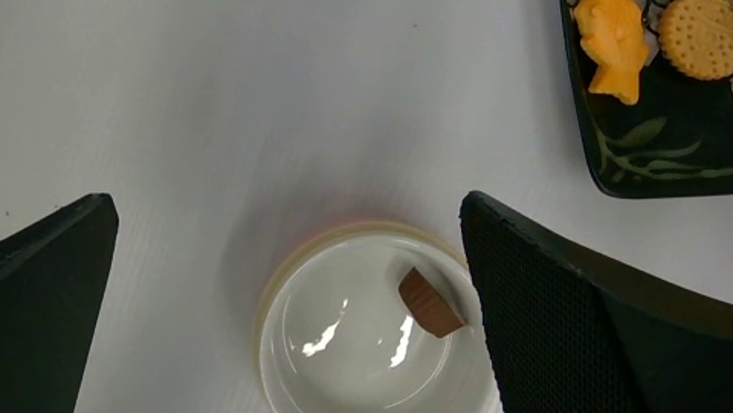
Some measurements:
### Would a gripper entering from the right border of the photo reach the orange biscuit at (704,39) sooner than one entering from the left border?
yes

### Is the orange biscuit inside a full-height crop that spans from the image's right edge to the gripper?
yes

